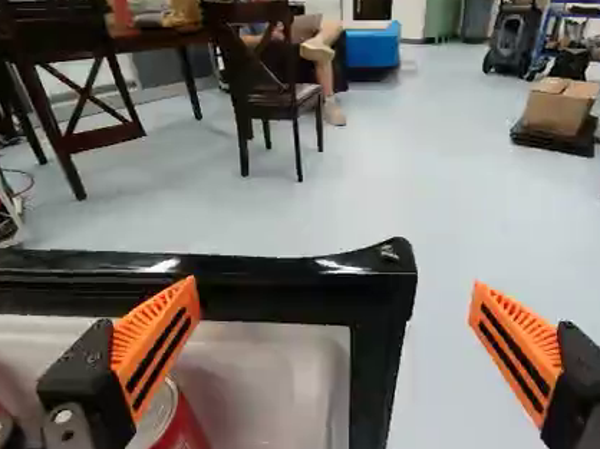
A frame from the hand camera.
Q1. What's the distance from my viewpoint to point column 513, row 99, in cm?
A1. ~315.4 centimeters

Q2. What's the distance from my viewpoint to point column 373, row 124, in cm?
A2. ~275.9 centimeters

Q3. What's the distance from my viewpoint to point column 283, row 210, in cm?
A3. ~173.3 centimeters

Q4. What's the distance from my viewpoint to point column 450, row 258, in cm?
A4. ~133.7 centimeters

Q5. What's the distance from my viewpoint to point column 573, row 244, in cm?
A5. ~134.6 centimeters

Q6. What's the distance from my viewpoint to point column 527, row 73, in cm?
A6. ~380.7 centimeters

